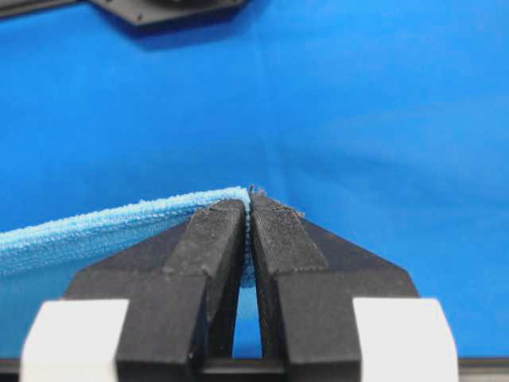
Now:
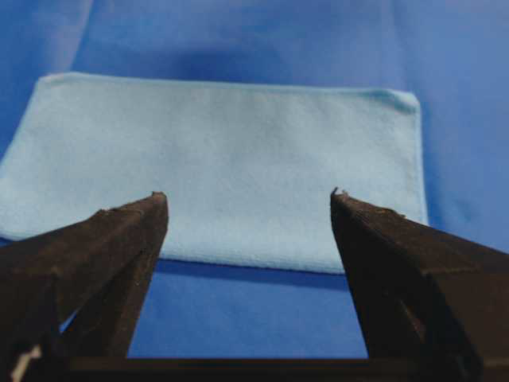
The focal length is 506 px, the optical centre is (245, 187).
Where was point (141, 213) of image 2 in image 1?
on the gripper
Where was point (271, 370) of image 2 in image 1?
on the gripper
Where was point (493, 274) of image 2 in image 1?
on the gripper
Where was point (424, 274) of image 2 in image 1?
on the gripper
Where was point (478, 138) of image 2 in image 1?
out of view
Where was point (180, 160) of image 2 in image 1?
out of view
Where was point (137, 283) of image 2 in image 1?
on the gripper
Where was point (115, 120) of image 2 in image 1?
out of view
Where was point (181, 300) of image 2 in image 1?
out of view
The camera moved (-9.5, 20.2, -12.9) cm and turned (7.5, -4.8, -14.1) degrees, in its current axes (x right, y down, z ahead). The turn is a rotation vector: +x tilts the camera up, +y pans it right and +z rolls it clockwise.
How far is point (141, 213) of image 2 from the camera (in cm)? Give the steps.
Match in image 1: it moves with the camera, so can't triangulate
Estimated depth ≈ 12.8 cm
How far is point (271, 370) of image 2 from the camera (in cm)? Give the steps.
Match in image 1: it moves with the camera, so can't triangulate
Estimated depth ≈ 7.2 cm
